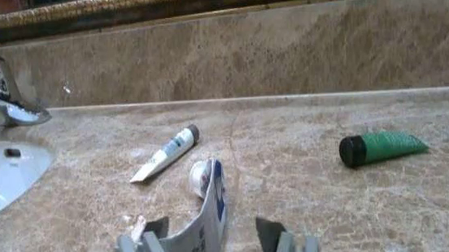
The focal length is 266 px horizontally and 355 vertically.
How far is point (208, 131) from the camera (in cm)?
43.1
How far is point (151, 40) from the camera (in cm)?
54.4
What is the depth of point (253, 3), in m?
0.48
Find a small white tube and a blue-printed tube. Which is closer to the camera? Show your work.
Small white tube: pixel (165, 153), depth ≈ 35.1 cm
Blue-printed tube: pixel (212, 192), depth ≈ 22.5 cm
Compare the depths: 22.5 < 35.1
Closer to the camera: blue-printed tube
